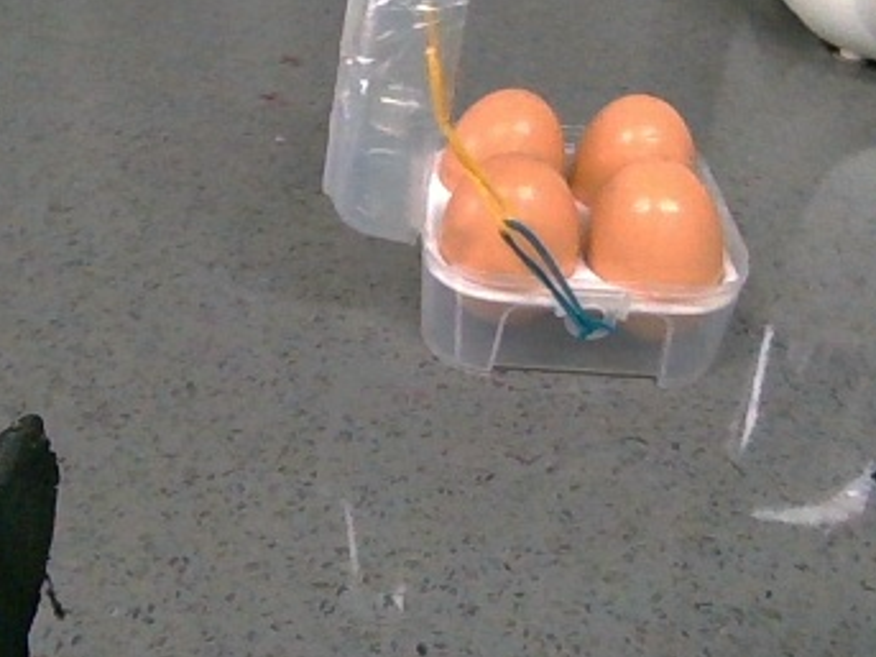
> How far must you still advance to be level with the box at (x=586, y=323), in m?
0.169 m.
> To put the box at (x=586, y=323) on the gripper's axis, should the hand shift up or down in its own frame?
Down.
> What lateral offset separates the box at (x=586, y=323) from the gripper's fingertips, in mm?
Right 52 mm.
